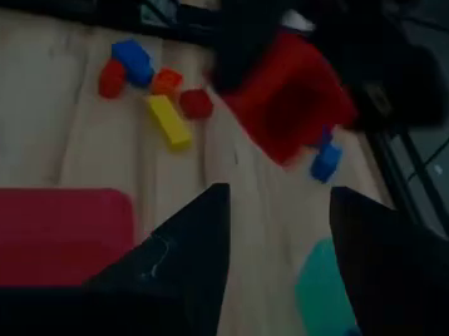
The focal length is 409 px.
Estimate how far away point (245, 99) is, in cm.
13.3
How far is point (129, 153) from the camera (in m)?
0.44
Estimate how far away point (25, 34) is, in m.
0.51
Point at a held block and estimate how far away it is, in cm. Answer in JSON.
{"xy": [286, 92], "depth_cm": 13.4}
